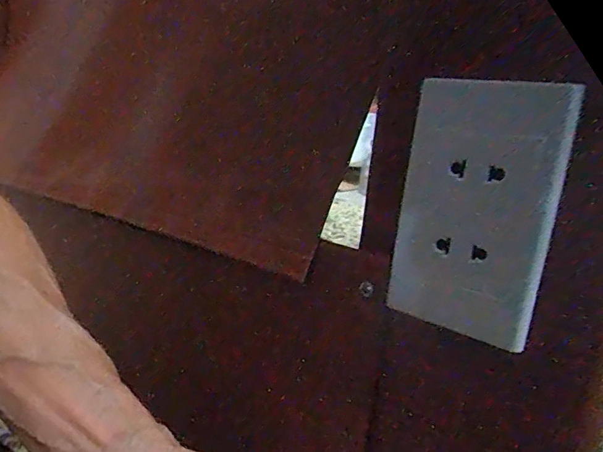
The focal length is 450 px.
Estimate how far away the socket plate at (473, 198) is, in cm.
21.7
